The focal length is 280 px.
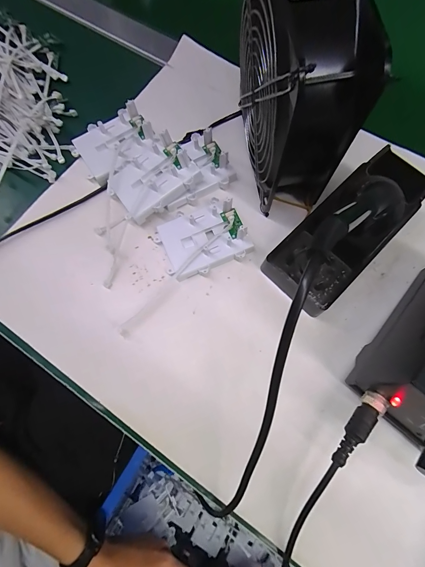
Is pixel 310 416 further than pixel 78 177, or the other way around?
pixel 78 177

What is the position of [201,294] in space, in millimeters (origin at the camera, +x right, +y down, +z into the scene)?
(-11, 11, 270)

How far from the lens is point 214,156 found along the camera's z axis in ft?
0.975

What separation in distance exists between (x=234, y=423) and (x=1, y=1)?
617 millimetres

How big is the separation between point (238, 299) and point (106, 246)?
0.140 metres

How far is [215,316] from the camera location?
0.267 meters

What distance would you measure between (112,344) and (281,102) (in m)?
0.233

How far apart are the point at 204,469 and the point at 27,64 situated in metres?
0.464

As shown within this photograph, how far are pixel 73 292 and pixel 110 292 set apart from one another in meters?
0.035

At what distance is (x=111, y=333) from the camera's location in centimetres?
26.0

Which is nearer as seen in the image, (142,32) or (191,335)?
(191,335)

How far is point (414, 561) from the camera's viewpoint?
0.211 meters

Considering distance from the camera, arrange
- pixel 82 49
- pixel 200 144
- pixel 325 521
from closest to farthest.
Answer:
pixel 325 521, pixel 200 144, pixel 82 49

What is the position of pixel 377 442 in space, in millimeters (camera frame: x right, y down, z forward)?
(138, 134, 232)

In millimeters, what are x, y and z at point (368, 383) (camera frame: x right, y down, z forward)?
(123, 79, 219)

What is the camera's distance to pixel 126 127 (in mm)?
308

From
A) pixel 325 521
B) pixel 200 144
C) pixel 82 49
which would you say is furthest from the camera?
pixel 82 49

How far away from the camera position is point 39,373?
386 millimetres

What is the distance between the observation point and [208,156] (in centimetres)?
29.8

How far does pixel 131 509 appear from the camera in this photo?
0.447 metres

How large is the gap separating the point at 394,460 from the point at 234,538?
1.624ft

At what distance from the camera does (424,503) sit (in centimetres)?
22.3
